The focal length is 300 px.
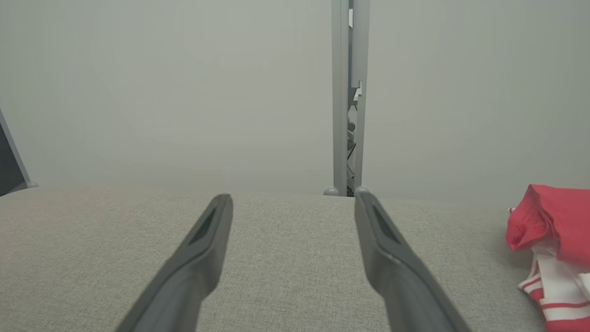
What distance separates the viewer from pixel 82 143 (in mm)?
883

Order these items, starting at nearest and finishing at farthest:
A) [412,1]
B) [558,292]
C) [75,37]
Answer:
[558,292]
[412,1]
[75,37]

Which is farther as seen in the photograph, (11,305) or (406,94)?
(406,94)

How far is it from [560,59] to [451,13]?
22.2 centimetres

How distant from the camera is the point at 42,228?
439mm

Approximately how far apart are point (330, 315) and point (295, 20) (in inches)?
22.82

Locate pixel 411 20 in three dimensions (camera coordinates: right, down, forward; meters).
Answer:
(0.235, -0.295, 0.605)

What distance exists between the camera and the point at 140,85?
2.526 feet

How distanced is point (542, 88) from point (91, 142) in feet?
3.702

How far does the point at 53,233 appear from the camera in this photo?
42.1 cm

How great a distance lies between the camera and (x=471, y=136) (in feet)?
2.181

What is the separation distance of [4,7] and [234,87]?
0.665m

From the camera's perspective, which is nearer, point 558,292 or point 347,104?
point 558,292

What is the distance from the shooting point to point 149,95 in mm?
776

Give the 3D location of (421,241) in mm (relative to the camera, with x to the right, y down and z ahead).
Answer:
(143, 85, 353)

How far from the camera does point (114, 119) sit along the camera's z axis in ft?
2.715

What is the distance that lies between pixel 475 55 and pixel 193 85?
2.065 feet

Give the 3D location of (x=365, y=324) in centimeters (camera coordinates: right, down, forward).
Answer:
(5.7, 12.8, 25.3)

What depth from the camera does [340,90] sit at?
0.684m

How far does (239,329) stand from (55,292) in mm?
205

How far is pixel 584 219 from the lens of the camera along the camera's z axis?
0.885 ft

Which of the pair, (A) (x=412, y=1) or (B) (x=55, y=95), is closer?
(A) (x=412, y=1)

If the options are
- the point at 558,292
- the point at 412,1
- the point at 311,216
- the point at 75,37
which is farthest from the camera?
the point at 75,37
